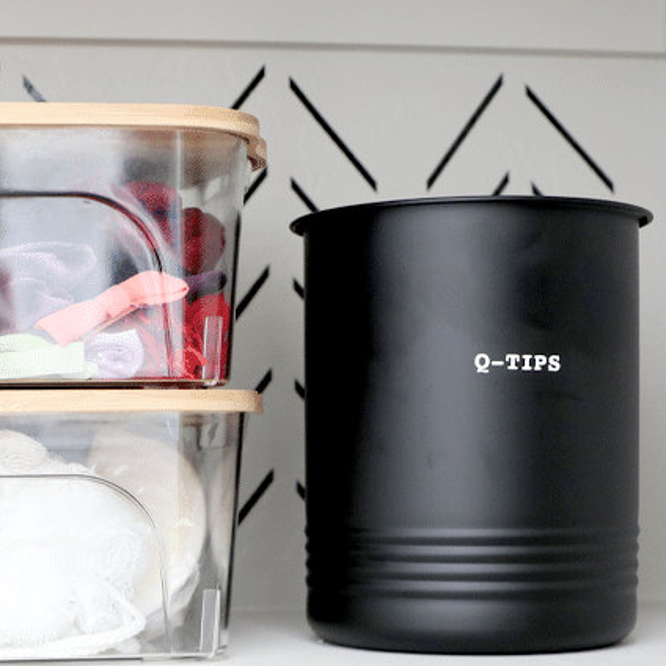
I'm curious how wide the black canister is. Use cm.
approximately 12.7 cm
If I'm looking through this camera, how far away is the black canister? Use cm.
approximately 57.2 cm
